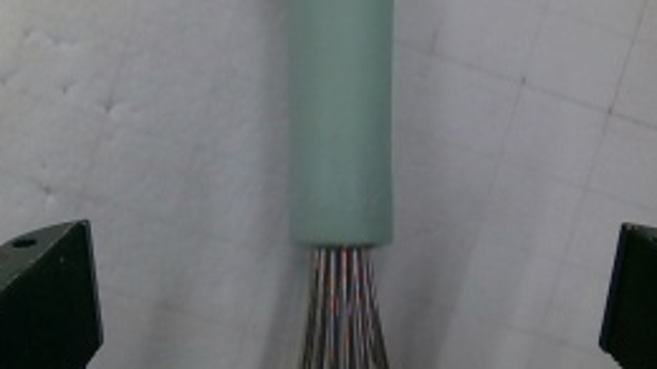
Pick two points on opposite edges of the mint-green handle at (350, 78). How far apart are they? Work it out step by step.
Actual size: about 2.0 cm
Endpoints: (291, 78), (390, 78)
Size in pixels = 390 - 291 = 99 px
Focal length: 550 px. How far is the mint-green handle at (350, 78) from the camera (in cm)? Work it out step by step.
Distance = focal length * actual size / size in pixels = 550 * 2.0 / 99 = 11.1 cm
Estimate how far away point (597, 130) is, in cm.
13.7
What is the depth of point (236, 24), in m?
0.13
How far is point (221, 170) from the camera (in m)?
0.13
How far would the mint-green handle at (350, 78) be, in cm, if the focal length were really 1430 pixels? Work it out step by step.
Distance = focal length * actual size / size in pixels = 1430 * 2.0 / 99 = 28.9 cm
